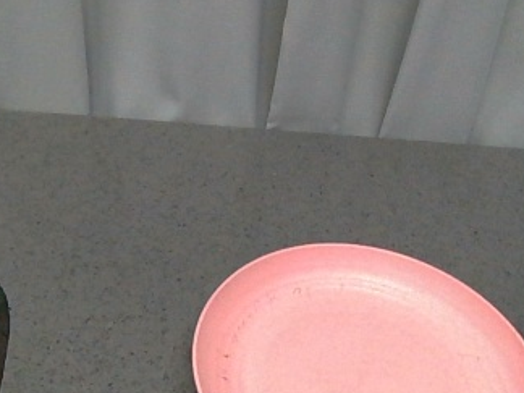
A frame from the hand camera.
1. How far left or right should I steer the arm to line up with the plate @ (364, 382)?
Around 9.2 cm right.
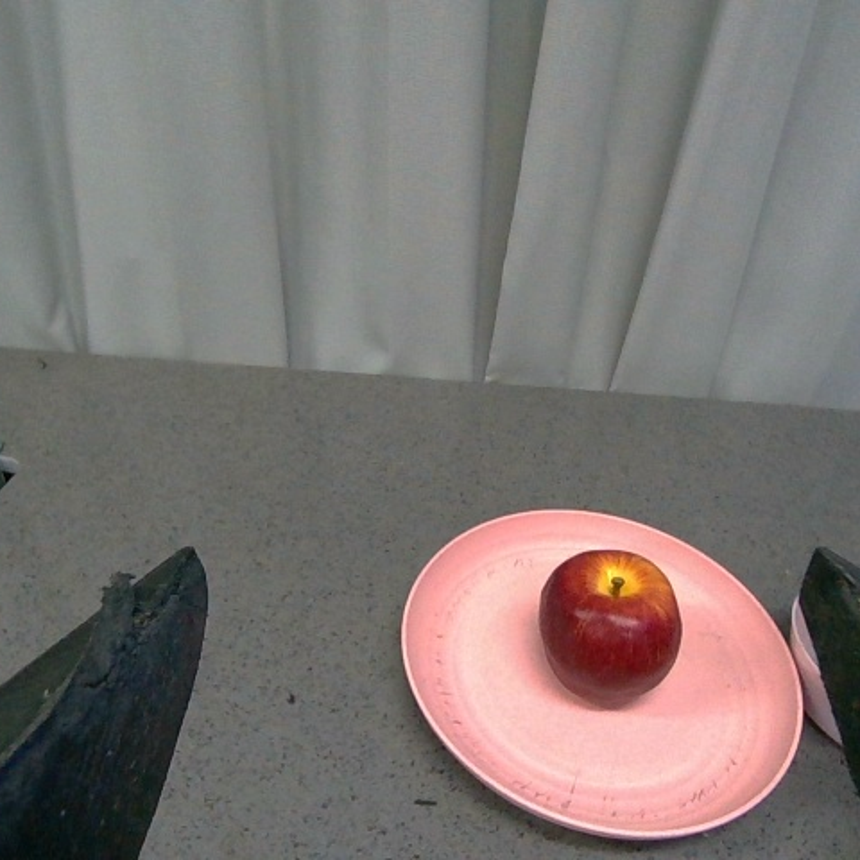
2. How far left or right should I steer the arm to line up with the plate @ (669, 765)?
Around 11.5 cm right.
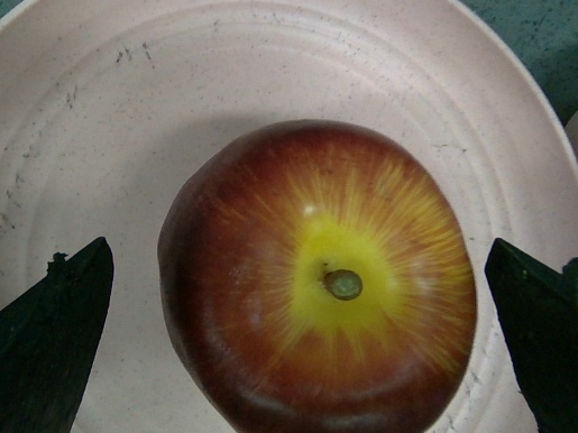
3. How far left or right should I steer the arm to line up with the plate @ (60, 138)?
Around 7.4 cm left.
